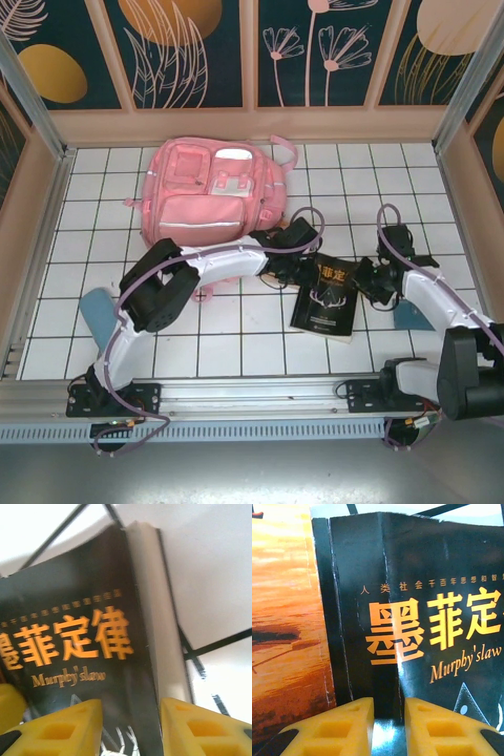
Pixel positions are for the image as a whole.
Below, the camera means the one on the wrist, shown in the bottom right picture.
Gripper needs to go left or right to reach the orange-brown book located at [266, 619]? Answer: left
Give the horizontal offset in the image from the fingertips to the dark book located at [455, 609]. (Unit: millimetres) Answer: right by 34
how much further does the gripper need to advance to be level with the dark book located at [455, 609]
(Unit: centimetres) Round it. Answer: 3
